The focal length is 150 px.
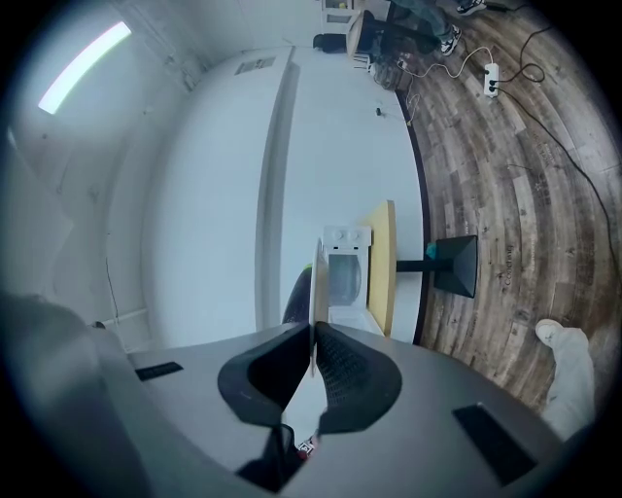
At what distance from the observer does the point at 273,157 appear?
121.8cm

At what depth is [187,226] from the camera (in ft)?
3.598

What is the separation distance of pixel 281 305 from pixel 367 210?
3.513 feet

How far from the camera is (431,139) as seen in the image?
3.100 ft

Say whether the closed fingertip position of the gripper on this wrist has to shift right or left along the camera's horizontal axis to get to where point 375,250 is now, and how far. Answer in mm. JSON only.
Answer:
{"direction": "right", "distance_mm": 308}

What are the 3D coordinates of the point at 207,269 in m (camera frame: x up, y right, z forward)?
(-0.184, -0.875, 1.061)

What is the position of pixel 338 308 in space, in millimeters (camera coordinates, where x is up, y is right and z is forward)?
(-318, 134, 727)

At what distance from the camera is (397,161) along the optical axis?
115.9 cm

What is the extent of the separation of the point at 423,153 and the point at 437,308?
1469 millimetres

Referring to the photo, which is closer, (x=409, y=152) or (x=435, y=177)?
(x=435, y=177)

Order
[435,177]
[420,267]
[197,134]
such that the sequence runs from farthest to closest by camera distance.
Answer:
[197,134]
[435,177]
[420,267]

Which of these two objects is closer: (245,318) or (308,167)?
(245,318)

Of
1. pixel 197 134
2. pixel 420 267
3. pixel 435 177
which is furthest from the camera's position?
pixel 197 134

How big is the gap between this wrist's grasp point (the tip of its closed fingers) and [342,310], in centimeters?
67.9

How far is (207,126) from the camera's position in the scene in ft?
3.728

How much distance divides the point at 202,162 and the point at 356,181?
146.4 cm

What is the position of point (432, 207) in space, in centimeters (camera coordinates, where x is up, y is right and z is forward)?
(36.2, 108.2, 108.7)

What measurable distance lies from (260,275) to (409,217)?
136.9cm

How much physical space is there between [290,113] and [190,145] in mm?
1160

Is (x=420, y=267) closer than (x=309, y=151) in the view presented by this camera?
Yes

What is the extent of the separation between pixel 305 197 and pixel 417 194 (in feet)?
3.370

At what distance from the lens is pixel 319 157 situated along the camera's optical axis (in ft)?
3.908

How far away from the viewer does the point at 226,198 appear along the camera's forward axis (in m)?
1.072

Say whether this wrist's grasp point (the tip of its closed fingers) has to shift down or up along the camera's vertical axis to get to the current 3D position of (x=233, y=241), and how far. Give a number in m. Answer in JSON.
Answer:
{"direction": "up", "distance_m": 0.100}

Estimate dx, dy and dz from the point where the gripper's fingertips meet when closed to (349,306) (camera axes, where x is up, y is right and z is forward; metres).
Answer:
(-0.266, 0.203, 0.644)

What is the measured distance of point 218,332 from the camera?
103.4 cm

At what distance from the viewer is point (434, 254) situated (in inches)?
40.91
